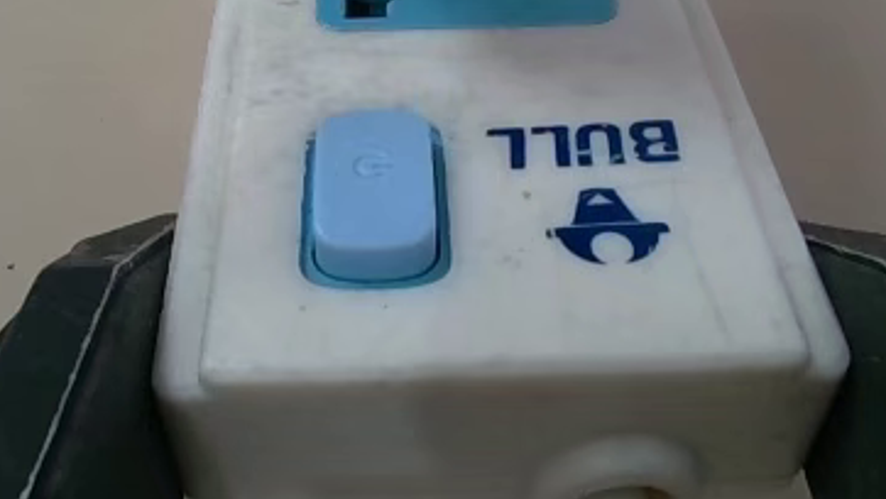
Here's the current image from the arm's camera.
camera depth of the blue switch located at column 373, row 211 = 8cm
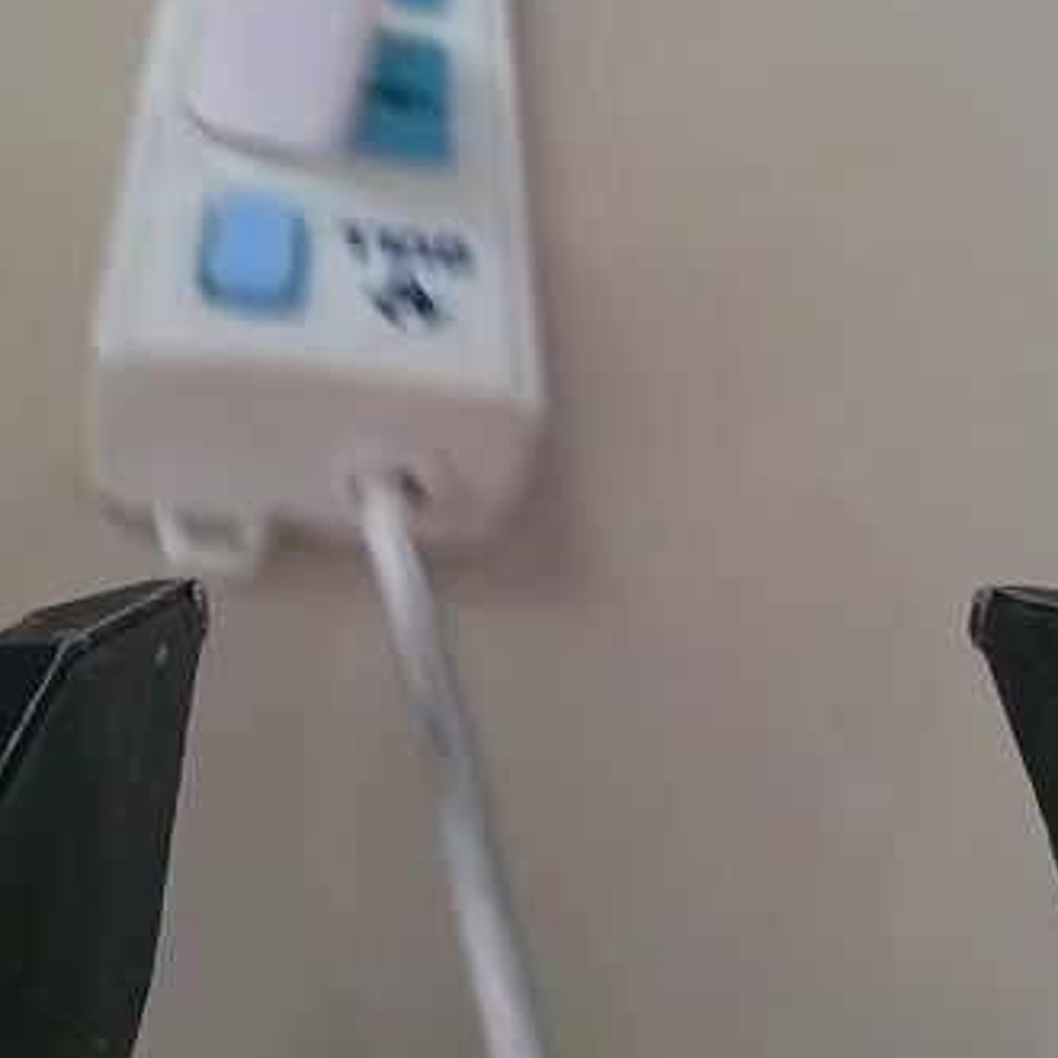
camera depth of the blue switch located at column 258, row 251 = 17cm
